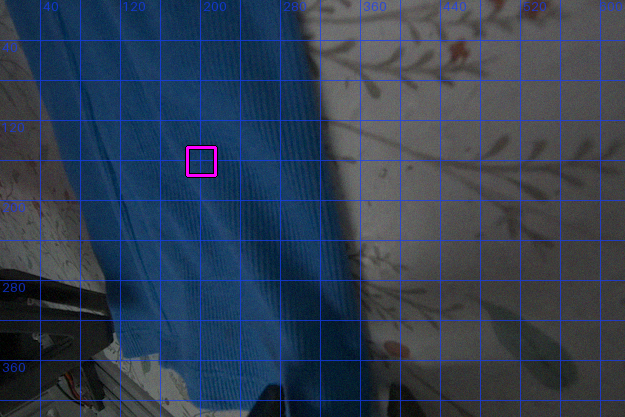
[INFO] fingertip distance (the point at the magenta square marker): 0.085 m
